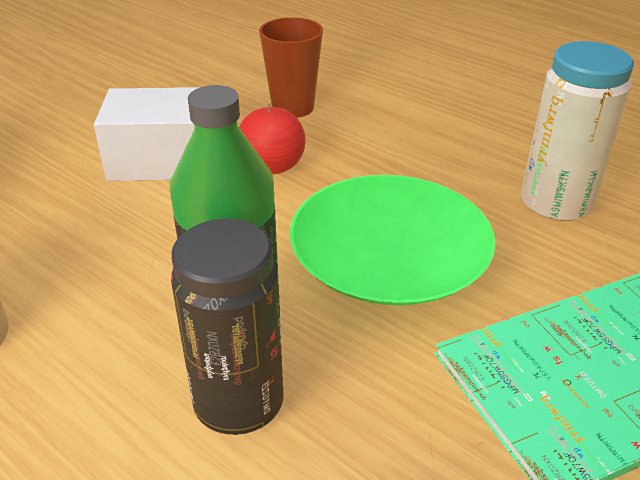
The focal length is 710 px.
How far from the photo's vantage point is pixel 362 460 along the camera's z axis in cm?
46.2

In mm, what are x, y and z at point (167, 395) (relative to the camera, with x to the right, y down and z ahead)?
(-107, 109, 502)

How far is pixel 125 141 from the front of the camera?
2.234 ft

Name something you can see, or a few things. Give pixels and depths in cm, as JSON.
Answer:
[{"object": "bowl", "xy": [392, 239], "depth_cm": 63.2}, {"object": "box", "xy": [143, 132], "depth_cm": 67.6}]

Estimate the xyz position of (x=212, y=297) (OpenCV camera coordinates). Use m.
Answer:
(-0.059, 0.032, 0.395)

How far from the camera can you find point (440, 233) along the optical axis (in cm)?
63.2

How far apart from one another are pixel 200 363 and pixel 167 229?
0.242m

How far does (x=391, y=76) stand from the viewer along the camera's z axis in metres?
0.890

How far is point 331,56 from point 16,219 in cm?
46.0

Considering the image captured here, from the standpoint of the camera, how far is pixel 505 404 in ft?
1.588

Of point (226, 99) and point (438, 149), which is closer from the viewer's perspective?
point (226, 99)

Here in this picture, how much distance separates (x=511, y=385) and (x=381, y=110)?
16.34 inches

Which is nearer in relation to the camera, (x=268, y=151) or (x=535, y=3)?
(x=268, y=151)

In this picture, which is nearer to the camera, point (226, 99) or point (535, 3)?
point (226, 99)

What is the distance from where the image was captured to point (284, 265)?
61.1cm

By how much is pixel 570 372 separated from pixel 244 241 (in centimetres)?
25.7

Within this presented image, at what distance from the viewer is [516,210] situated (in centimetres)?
67.3

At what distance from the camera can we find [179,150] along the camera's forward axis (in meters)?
0.689
